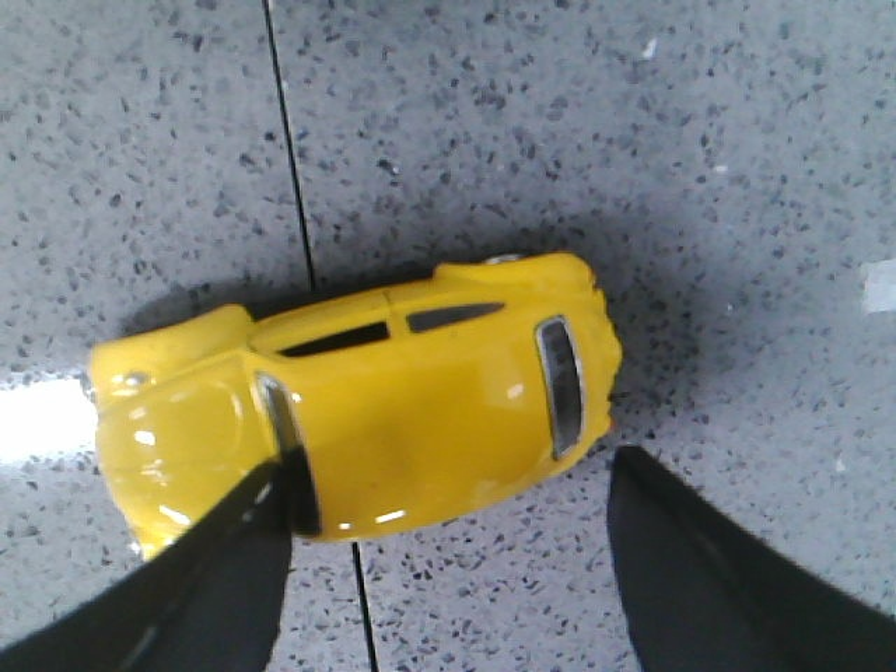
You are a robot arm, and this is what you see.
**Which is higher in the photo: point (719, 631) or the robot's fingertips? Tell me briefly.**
In the photo, the robot's fingertips appear higher than point (719, 631).

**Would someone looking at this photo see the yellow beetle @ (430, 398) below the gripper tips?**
No.

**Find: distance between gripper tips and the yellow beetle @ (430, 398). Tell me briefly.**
The separation between the fingertips and the yellow beetle @ (430, 398) measures 0.02 m.

